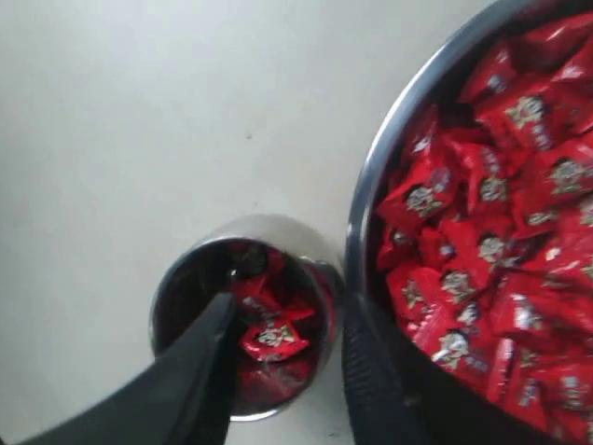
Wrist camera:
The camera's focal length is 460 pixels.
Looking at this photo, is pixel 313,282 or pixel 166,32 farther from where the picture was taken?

pixel 166,32

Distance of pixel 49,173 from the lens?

approx. 25.7 centimetres

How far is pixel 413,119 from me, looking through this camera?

approx. 19.6 centimetres

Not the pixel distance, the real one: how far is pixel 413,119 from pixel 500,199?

approx. 5.2 centimetres

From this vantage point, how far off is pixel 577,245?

approx. 19.8 centimetres

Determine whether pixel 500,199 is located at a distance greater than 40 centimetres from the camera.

no

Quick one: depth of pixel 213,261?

approx. 19.8 centimetres

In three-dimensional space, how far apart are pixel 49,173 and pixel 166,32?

approx. 10.1 centimetres

